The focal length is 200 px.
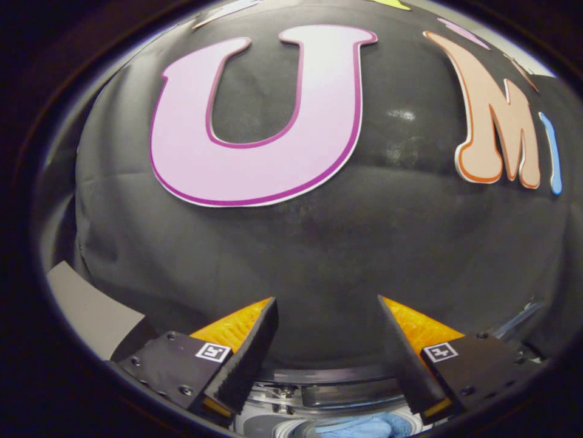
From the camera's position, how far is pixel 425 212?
190mm

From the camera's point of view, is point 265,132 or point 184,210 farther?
point 184,210

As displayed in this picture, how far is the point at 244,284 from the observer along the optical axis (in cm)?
23.3

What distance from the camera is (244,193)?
0.659ft

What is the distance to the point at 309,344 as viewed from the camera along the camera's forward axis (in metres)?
0.26

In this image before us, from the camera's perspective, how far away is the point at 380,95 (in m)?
0.16

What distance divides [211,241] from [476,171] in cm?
32.2

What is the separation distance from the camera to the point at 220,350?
70 millimetres

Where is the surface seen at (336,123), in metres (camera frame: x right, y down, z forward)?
(0.038, -0.106, 0.169)

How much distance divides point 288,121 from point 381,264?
209 millimetres

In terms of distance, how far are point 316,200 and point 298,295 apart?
0.447 feet

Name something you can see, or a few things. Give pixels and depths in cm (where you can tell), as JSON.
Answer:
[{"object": "small square marker tag", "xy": [212, 351], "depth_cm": 6.8}, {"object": "washing machine", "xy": [328, 392]}, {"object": "black cloth wall", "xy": [328, 243], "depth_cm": 21.0}, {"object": "blue garment", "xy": [364, 427]}, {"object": "grey panel", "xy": [91, 310]}]

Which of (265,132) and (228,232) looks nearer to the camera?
(265,132)

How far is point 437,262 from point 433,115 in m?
0.22

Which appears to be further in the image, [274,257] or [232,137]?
[274,257]

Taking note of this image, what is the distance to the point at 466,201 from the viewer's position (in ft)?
0.59

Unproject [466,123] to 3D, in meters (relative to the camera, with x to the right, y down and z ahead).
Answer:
(0.207, -0.146, 0.148)

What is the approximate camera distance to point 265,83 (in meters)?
0.17
